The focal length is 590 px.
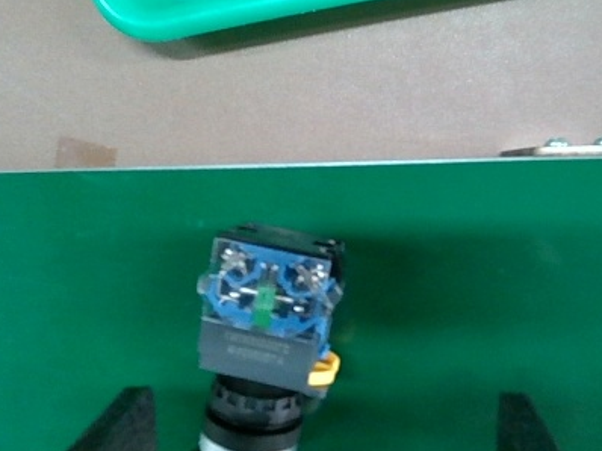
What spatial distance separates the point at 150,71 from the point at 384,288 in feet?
0.504

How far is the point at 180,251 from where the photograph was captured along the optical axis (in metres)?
0.195

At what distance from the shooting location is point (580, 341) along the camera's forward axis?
0.557 feet

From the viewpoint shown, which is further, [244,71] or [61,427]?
[244,71]

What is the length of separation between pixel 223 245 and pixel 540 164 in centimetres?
9.4

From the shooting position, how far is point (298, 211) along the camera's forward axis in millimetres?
184

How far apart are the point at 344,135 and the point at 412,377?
109 mm

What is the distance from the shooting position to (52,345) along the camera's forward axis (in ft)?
0.690

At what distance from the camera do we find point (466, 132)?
0.774ft

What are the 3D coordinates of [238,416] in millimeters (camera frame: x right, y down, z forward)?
(-16, 52, 164)

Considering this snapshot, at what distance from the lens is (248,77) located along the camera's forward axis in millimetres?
255

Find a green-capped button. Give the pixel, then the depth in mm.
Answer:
[268,312], 158 mm

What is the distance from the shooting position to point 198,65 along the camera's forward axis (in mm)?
260

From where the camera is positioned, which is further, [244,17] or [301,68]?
[301,68]

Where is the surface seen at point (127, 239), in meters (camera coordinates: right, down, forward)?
(-0.056, 0.004, 0.199)

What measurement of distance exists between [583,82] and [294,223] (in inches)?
5.26

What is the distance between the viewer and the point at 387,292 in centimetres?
18.1

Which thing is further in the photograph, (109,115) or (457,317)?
(109,115)
